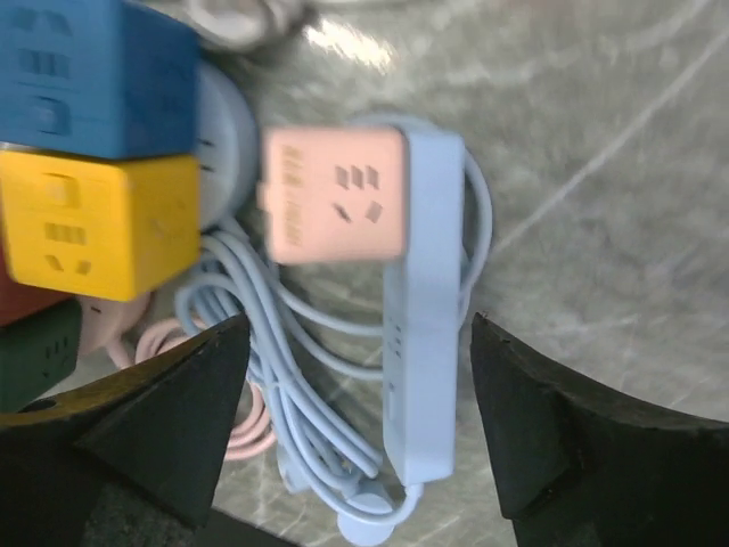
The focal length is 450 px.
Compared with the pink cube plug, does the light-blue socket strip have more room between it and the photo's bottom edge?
No
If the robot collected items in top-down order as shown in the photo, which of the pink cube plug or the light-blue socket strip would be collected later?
The light-blue socket strip
